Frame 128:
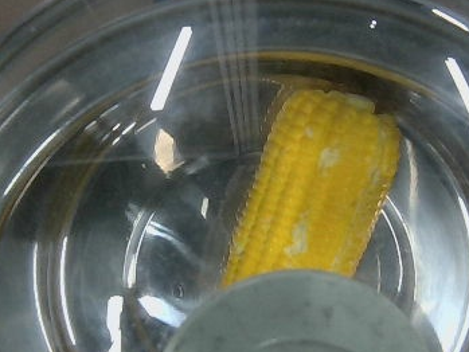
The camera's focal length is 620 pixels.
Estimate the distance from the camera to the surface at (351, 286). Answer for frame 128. About 14.9 centimetres
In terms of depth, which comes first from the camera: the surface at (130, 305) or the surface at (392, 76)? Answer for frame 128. The surface at (392, 76)
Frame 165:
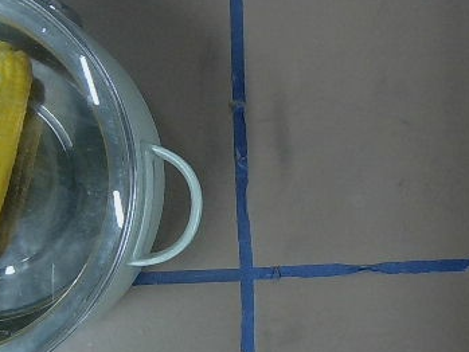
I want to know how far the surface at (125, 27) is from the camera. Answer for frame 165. About 48.4 centimetres
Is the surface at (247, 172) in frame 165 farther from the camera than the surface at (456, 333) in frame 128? Yes
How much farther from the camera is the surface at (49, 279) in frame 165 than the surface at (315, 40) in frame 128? 23.8 centimetres
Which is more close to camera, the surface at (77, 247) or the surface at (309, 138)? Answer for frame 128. The surface at (309, 138)
